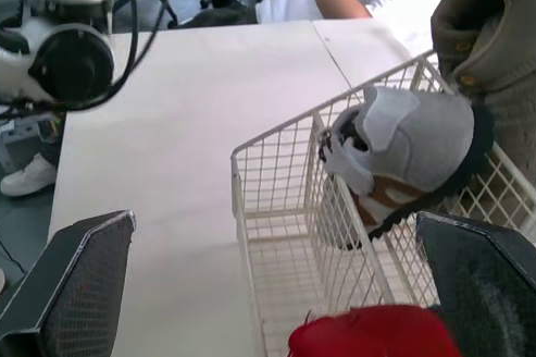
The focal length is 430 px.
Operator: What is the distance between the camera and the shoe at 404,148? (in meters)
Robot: ~0.211 m.
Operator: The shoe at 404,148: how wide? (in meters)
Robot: ~0.076 m.
